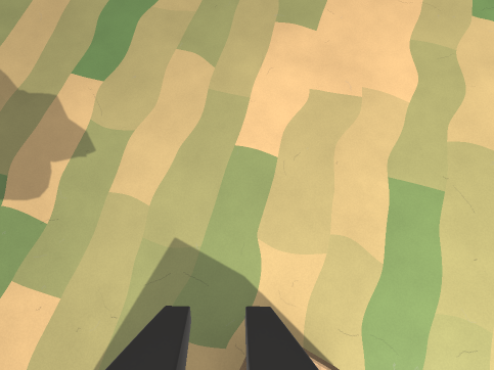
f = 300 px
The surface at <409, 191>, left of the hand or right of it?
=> Right
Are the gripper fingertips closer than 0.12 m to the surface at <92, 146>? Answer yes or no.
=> No
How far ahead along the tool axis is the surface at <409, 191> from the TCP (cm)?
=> About 9.3 cm
